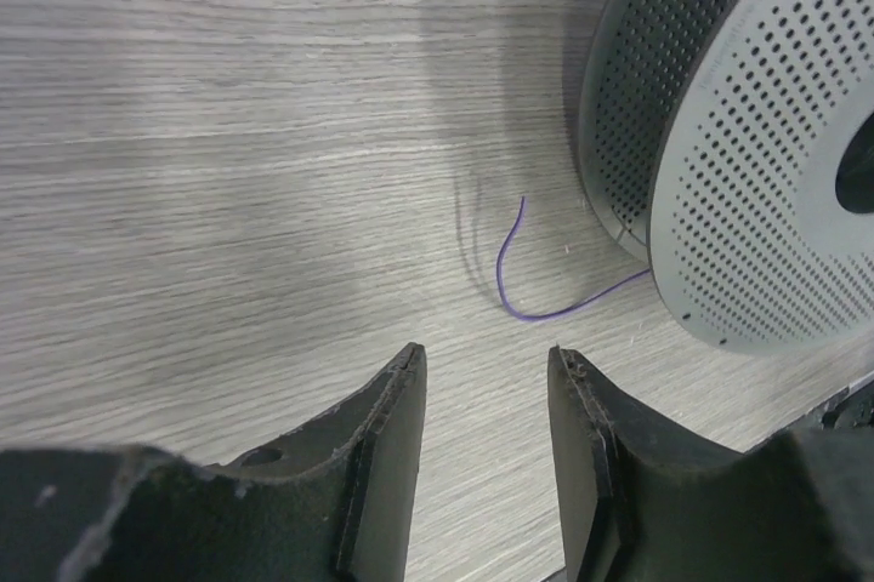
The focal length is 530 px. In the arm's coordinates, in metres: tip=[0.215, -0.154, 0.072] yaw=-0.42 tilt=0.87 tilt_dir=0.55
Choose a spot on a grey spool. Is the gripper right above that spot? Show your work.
Grey spool: pixel (799, 127)
Spot straight below the gripper: (402, 314)
Offset right in the image ~ 0.090 m
Offset up in the image ~ 0.066 m
Image right, in the arm's axes = (cos(yaw), sin(yaw)) = (cos(-0.42), sin(-0.42)) = (0.913, -0.408)
Image up, in the arm's axes = (-sin(yaw), cos(yaw)) = (0.408, 0.913)
Move = offset right * image right + offset up * image up = 0.090 * (0.913, -0.408) + 0.066 * (0.408, 0.913) = (0.109, 0.024) m
New position = tip + move = (0.215, -0.154) + (0.109, 0.024) = (0.324, -0.130) m
Distance to move = sqrt(0.109**2 + 0.024**2) = 0.112 m
Lined up (within 0.02 m)? 0.112 >= 0.02, so no
